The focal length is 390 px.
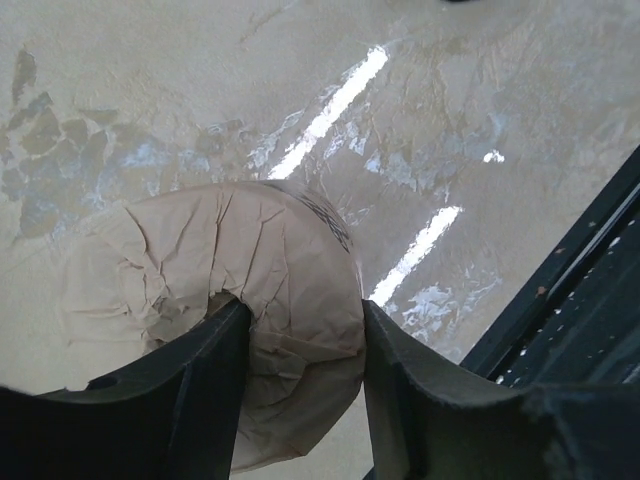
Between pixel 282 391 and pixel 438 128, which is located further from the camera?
pixel 438 128

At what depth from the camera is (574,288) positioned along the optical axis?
24.7cm

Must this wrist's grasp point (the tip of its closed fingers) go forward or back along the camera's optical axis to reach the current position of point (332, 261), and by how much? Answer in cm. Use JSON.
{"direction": "back", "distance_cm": 2.3}

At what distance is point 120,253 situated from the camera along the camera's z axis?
0.126 metres

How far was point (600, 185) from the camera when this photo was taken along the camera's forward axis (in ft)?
0.809

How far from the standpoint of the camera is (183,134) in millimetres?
243

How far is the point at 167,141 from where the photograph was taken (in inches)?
9.55

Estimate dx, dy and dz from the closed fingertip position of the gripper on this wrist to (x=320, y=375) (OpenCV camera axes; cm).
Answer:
(0.6, 1.8, -2.3)

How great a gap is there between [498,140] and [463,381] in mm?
212

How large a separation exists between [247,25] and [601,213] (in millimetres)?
254

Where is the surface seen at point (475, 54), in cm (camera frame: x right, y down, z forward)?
(9.4, -11.9, 24.3)

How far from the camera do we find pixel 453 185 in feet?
0.805

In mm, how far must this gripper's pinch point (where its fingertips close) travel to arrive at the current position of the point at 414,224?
122

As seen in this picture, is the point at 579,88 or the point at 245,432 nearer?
the point at 245,432

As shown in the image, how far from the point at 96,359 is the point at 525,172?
0.816ft

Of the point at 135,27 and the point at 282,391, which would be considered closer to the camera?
the point at 282,391

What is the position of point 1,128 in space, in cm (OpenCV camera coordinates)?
(-20.3, -7.2, 24.1)

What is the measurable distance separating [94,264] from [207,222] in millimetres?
41

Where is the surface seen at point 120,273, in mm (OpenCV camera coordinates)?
(-67, 10, 125)

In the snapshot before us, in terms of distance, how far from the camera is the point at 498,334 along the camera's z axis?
0.249 m

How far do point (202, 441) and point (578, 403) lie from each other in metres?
0.074

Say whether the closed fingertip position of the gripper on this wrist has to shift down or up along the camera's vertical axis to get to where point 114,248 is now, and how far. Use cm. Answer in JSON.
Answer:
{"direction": "up", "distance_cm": 2.3}

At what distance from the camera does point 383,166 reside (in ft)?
0.802

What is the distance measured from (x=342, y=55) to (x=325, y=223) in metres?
0.155

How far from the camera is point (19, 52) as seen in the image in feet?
0.788
